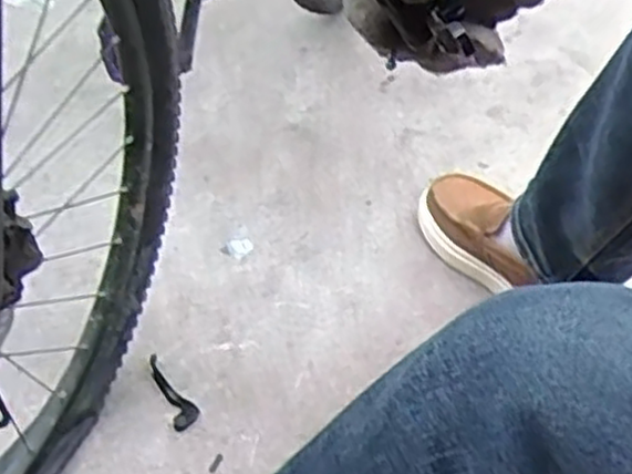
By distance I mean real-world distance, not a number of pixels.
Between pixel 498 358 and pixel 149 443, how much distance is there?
1.911ft

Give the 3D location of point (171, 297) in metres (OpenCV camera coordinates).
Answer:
(-0.166, 0.069, 0.952)

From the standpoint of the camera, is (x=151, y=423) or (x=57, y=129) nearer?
(x=57, y=129)

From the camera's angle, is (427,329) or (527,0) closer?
(527,0)

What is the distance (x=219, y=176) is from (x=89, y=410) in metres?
0.40

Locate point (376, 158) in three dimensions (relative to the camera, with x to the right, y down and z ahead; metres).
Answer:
(0.082, -0.105, 1.123)

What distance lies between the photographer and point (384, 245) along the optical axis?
3.283 ft

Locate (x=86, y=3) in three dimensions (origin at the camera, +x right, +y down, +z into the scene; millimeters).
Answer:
(-172, -175, 620)

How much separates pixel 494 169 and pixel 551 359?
0.81 meters

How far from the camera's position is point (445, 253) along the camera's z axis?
963 mm

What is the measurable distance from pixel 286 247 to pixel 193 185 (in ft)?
0.57

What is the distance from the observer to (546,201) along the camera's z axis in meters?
0.75

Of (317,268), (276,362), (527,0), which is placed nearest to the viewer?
(527,0)

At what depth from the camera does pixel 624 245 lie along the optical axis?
685mm

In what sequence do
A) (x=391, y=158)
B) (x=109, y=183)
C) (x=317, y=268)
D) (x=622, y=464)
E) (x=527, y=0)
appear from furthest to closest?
(x=391, y=158) → (x=317, y=268) → (x=109, y=183) → (x=527, y=0) → (x=622, y=464)

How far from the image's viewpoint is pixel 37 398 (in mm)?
843

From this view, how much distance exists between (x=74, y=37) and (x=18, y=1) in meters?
0.07

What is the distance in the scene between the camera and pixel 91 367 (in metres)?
0.81

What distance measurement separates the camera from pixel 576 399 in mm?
290

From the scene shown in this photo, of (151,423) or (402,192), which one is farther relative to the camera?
(402,192)

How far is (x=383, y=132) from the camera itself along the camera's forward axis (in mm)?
1153

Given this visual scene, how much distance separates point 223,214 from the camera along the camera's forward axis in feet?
3.46

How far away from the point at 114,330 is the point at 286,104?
50.6 centimetres
